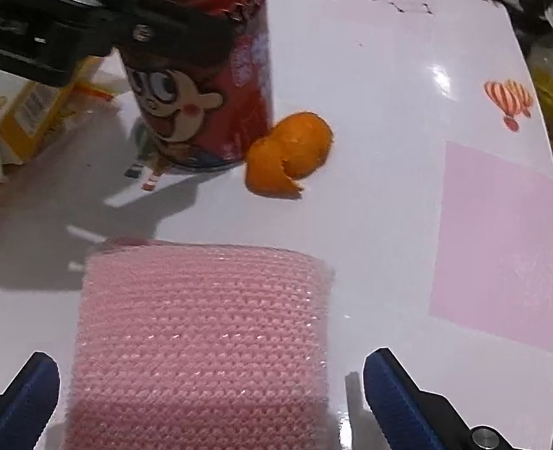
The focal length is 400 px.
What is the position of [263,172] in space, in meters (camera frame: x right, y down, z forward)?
(-0.006, -0.023, 0.173)

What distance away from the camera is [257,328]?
0.115m

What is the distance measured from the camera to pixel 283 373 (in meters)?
0.109

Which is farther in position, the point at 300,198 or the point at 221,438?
the point at 300,198

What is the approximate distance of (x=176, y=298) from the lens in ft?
0.392

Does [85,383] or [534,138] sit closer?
[85,383]

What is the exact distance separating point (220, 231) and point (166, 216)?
2.7 centimetres

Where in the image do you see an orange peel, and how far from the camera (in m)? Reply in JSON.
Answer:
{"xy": [290, 154], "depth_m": 0.173}

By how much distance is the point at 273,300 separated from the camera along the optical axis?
0.122 metres

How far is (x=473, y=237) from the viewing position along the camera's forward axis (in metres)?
0.167

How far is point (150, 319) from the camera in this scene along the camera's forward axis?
0.378 ft

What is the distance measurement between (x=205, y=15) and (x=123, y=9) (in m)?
0.028

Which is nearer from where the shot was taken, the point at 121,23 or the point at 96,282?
the point at 121,23

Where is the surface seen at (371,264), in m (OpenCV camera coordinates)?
(0.040, 0.016, 0.161)

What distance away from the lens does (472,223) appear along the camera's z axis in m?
0.171

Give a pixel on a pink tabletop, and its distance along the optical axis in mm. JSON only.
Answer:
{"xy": [493, 225], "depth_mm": 170}

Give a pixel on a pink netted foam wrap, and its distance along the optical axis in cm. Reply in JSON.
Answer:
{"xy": [196, 400], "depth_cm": 10.3}

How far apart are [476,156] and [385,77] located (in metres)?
0.074

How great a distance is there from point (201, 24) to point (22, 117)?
119 mm

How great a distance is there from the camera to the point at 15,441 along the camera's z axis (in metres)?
0.067
